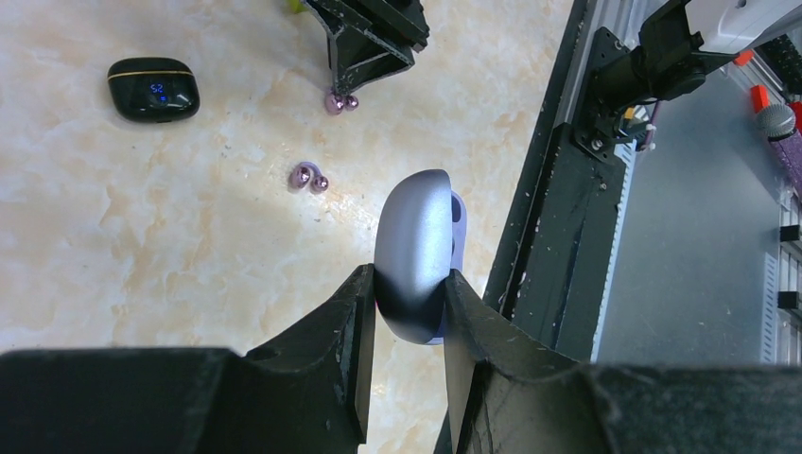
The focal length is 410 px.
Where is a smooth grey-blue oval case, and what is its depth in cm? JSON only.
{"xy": [422, 229], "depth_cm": 13.3}
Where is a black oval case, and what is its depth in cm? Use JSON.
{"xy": [151, 80], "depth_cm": 27.6}
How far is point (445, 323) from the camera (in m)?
0.120
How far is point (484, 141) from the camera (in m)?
0.437
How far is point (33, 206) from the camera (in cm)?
25.4
